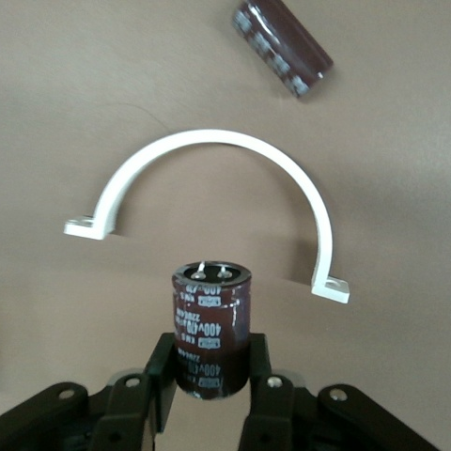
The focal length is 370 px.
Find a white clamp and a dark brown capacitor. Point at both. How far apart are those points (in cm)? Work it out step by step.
White clamp: pixel (95, 227), depth ≈ 24.3 cm
Dark brown capacitor: pixel (268, 25), depth ≈ 20.6 cm
Gap across the image ≈ 16.1 cm
Depth gap = 24.3 - 20.6 = 3.7 cm
Distance = √(gap across the image² + depth gap²) = √(16.1² + 3.7²) = 16.5 cm
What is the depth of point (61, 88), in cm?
24.6
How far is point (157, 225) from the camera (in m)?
0.267
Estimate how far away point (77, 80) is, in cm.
24.4
